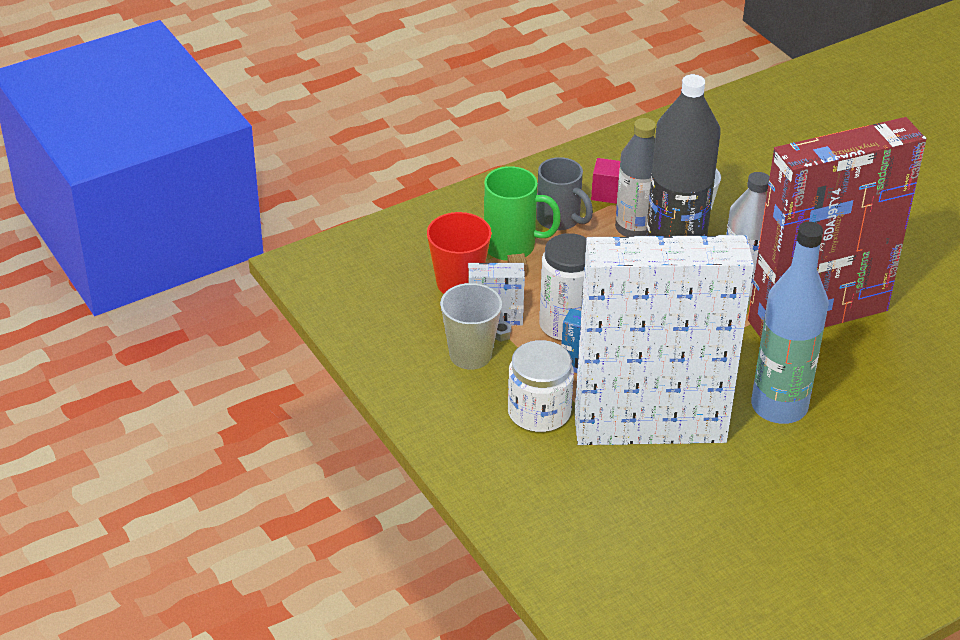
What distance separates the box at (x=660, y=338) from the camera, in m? 2.20
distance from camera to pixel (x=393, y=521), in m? 3.19
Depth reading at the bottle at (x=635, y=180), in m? 2.56
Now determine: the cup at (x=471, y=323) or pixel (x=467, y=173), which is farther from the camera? pixel (x=467, y=173)
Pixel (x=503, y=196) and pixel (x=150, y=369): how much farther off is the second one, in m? 0.87
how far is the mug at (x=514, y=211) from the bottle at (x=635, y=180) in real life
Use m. 0.18
